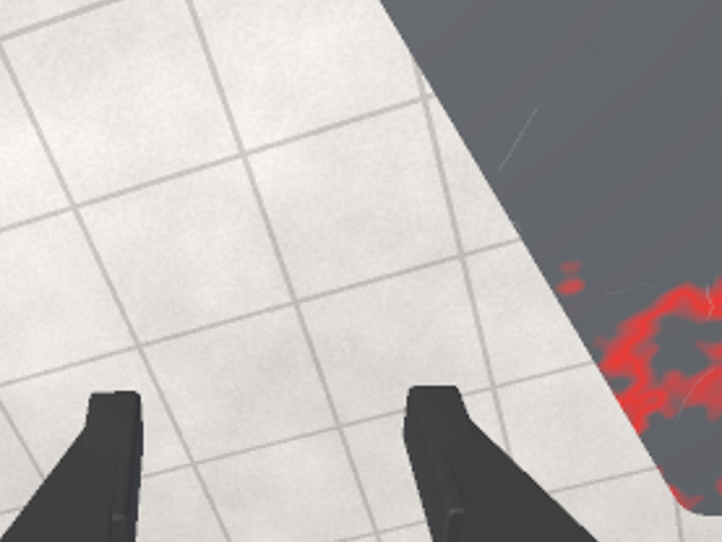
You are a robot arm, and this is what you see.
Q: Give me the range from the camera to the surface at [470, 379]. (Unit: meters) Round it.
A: 0.19 meters
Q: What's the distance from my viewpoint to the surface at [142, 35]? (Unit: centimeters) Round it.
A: 15 centimeters
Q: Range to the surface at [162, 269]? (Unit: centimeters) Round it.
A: 17 centimeters
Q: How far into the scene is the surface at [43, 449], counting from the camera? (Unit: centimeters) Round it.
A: 19 centimeters
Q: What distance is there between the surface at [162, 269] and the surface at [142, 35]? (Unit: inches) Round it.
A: 2 inches
